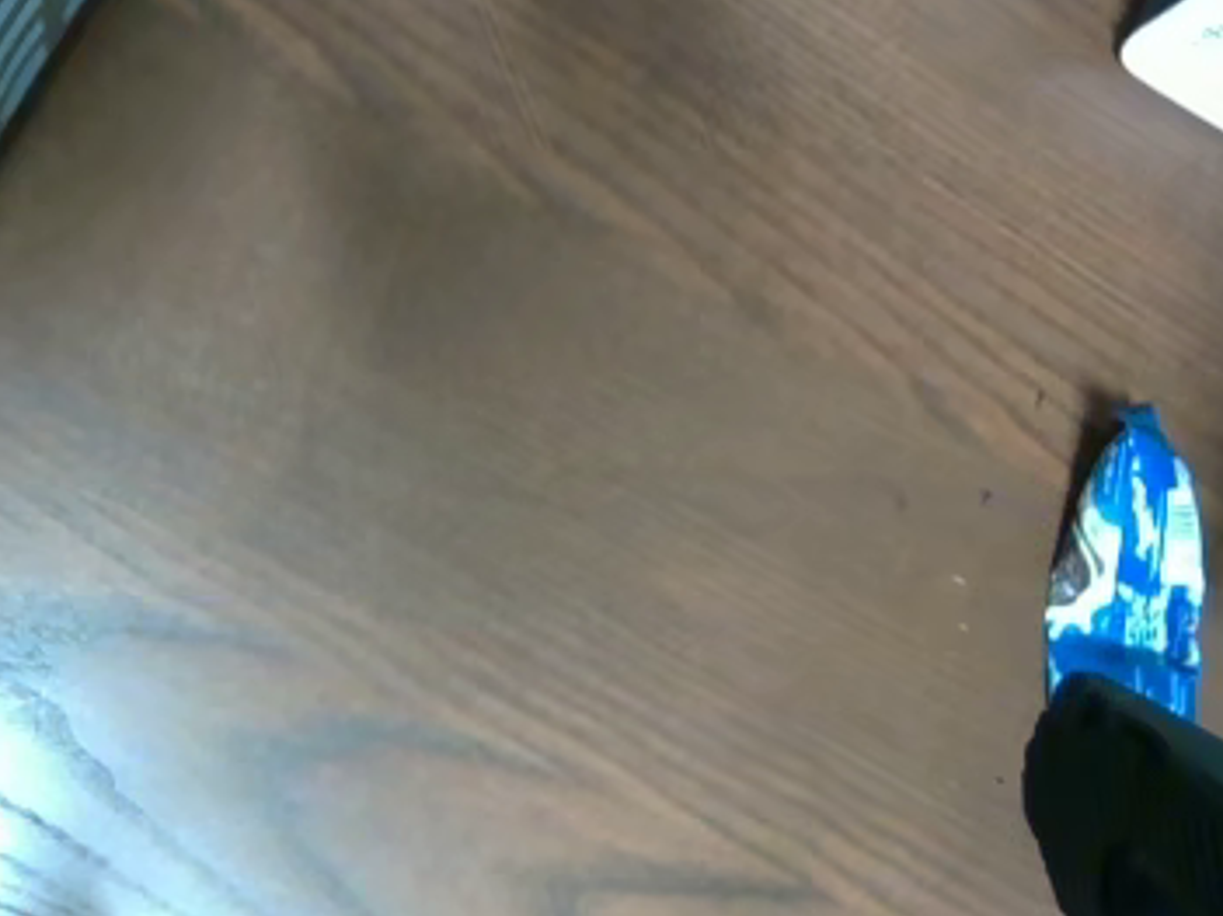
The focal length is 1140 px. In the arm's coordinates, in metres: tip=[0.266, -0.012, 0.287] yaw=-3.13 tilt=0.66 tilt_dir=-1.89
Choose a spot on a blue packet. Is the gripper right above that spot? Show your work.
Blue packet: at (1123, 611)
Where the gripper would land: (256, 565)
Gap right in the image: about 0.329 m
Gap up in the image: about -0.016 m
Image right, in the arm's axes = (cos(yaw), sin(yaw)) = (cos(-3.13), sin(-3.13)) = (-1.000, -0.012)
Image up, in the arm's axes = (-sin(yaw), cos(yaw)) = (0.012, -1.000)
Move = gap right * image right + gap up * image up = 0.329 * (-1.000, -0.012) + (-0.016) * (0.012, -1.000) = (-0.329, 0.012) m
New position = tip + move = (0.266, -0.012) + (-0.329, 0.012) = (-0.063, 0.000) m
Length of the move = sqrt((-0.329)^2 + 0.012^2) = 0.329 m
Lined up (within 0.02 m)? 0.329 >= 0.02, so no
